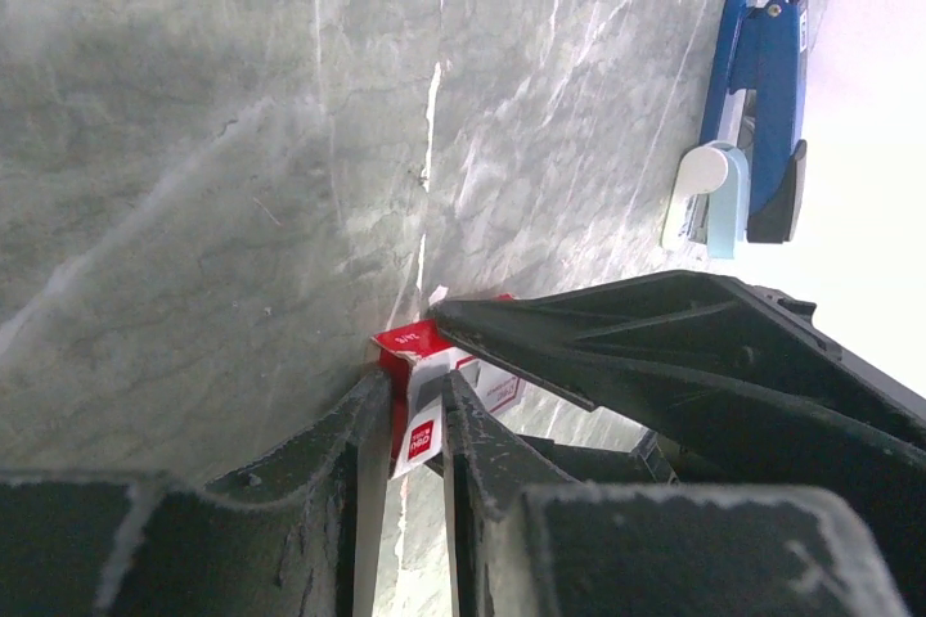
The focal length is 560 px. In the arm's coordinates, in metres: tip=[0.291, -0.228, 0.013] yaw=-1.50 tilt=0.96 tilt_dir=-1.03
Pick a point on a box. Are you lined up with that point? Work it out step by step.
Box: pixel (419, 426)
Where the gripper would land if lowered vertically: (415, 377)
Offset right in the image ~ -0.002 m
Offset up in the image ~ -0.014 m
Image right, in the arm's axes = (cos(yaw), sin(yaw)) = (cos(-1.50), sin(-1.50)) = (0.071, -0.997)
Image up, in the arm's axes = (-sin(yaw), cos(yaw)) = (0.997, 0.071)
Move = offset right * image right + offset up * image up = -0.002 * (0.071, -0.997) + (-0.014) * (0.997, 0.071) = (-0.014, 0.001) m
Goal = tip + move = (0.291, -0.228) + (-0.014, 0.001) = (0.277, -0.227) m
Length of the move = sqrt((-0.014)**2 + 0.001**2) = 0.014 m
Lined up (within 0.02 m)? 0.014 < 0.02, so yes
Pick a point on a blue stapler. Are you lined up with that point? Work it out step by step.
Blue stapler: pixel (765, 108)
Where the gripper would land if lowered vertically: (415, 377)
Offset right in the image ~ 0.274 m
Offset up in the image ~ 0.041 m
Image right, in the arm's axes = (cos(yaw), sin(yaw)) = (cos(-1.50), sin(-1.50)) = (0.071, -0.997)
Image up, in the arm's axes = (-sin(yaw), cos(yaw)) = (0.997, 0.071)
Move = offset right * image right + offset up * image up = 0.274 * (0.071, -0.997) + 0.041 * (0.997, 0.071) = (0.060, -0.270) m
Goal = tip + move = (0.291, -0.228) + (0.060, -0.270) = (0.351, -0.498) m
Length of the move = sqrt(0.060**2 + (-0.270)**2) = 0.277 m
Lined up (within 0.02 m)? 0.277 >= 0.02, so no
